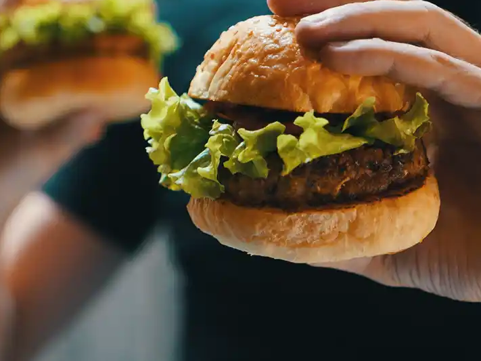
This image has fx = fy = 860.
[request] Please give distance of the top bun at column 284, row 74 from the beef patty at column 330, row 179. Answer in a sentence.
[reply] Taking depth into account, the top bun at column 284, row 74 and the beef patty at column 330, row 179 are 48 millimeters apart.
[request] Please give distance of the bottom bun at column 321, row 227 from the curly lettuce at column 248, row 149. Answer in a sentence.
[reply] Taking depth into account, the bottom bun at column 321, row 227 and the curly lettuce at column 248, row 149 are 44 millimeters apart.
[request] How long would the curly lettuce at column 248, row 149 be if I held it up to a ruler? Answer in a sentence.
[reply] In the real world, the longest dimension of the curly lettuce at column 248, row 149 is about 115 millimeters.
